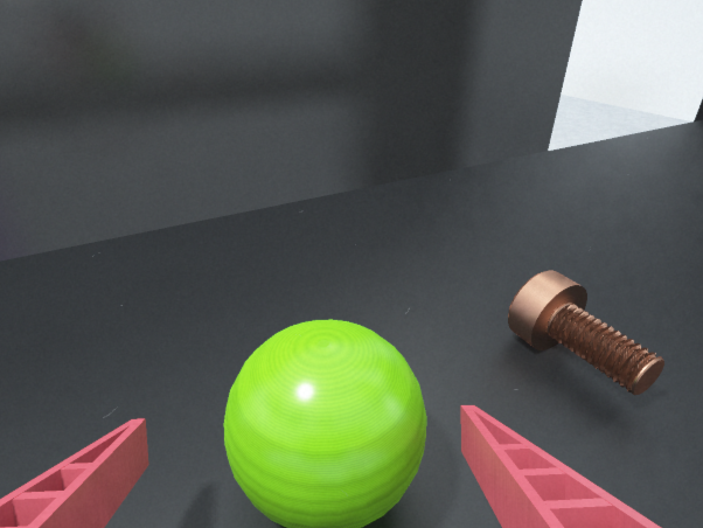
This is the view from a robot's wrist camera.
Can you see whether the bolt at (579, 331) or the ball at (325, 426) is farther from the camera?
bolt

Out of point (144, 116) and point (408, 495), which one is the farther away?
point (144, 116)

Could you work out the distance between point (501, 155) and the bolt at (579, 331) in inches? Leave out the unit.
28.2

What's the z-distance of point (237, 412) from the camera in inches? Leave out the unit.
5.2

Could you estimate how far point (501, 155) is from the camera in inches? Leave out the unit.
33.8

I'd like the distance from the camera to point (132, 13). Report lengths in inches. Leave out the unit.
19.2

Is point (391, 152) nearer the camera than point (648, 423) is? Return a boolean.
False

